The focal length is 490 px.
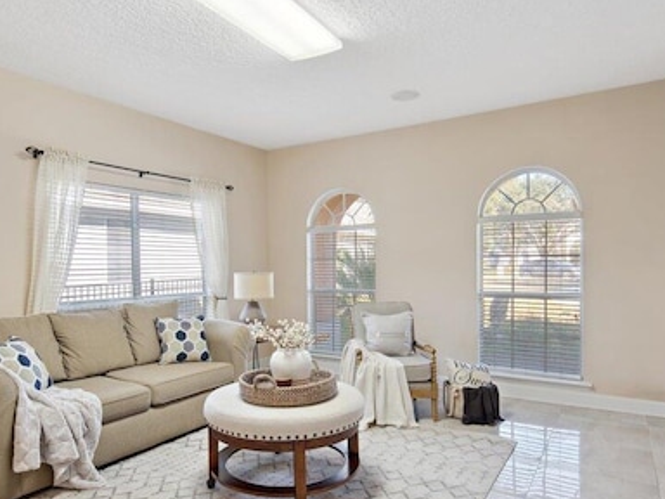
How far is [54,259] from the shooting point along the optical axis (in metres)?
3.72

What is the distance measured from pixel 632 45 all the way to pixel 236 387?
3.46 metres

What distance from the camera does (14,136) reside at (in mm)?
3584

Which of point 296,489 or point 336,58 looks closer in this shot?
point 296,489

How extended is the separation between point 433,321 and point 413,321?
15.9 inches

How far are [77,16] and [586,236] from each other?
13.8 ft

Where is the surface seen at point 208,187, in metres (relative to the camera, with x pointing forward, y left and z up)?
(5.18, 1.32, 0.63)

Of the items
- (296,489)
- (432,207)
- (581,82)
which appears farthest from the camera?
(432,207)

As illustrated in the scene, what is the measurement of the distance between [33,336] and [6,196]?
1.07 meters

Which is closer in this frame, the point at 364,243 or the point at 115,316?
the point at 115,316

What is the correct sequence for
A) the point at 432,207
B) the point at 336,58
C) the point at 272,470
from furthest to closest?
the point at 432,207 > the point at 336,58 > the point at 272,470

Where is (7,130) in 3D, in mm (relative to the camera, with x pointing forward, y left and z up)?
(3543, 2389, 863)

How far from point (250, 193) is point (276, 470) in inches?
144

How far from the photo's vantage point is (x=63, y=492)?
2631mm

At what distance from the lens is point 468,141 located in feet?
16.4

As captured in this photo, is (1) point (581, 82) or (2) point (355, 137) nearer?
(1) point (581, 82)

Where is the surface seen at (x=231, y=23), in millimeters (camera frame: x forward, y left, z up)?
(2948, 600, 1310)

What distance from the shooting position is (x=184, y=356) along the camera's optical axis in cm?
400

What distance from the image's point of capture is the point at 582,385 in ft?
14.4

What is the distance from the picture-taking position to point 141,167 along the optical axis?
4.54 meters

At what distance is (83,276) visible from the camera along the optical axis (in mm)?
4024

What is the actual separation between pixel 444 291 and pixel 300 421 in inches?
115

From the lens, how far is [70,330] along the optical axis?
3.51 metres
